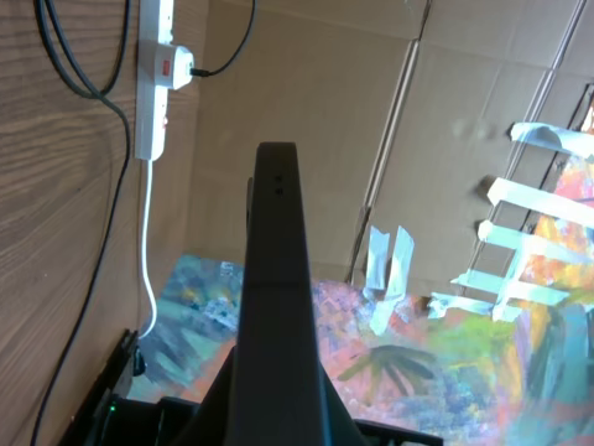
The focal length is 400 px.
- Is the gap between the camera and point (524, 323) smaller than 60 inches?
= Yes
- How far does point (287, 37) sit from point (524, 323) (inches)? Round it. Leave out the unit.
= 39
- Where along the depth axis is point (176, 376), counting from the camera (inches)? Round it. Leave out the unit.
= 48
